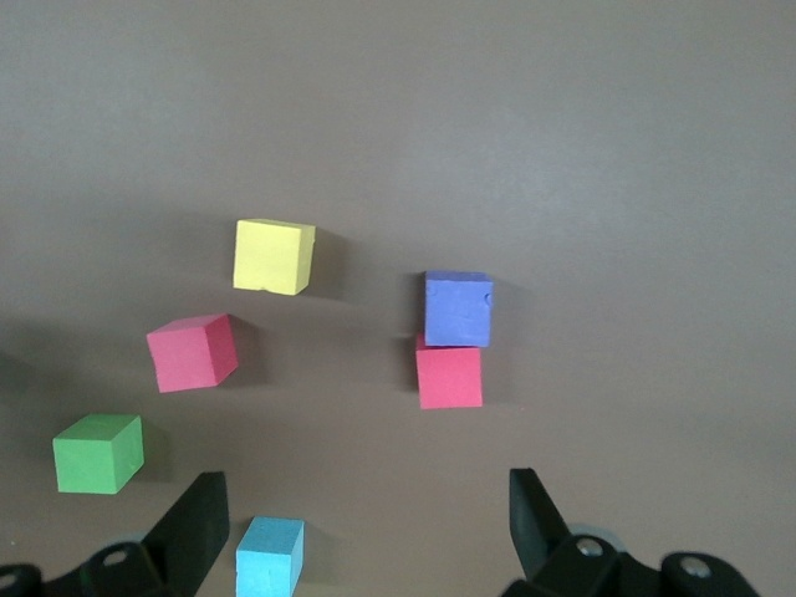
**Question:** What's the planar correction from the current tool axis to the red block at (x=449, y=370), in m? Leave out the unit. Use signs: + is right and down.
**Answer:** (+0.059, +0.038)

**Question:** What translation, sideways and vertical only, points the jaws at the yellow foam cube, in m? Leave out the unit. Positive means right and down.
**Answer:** (-0.103, -0.074)

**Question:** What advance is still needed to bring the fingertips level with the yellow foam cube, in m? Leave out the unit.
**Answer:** 0.282

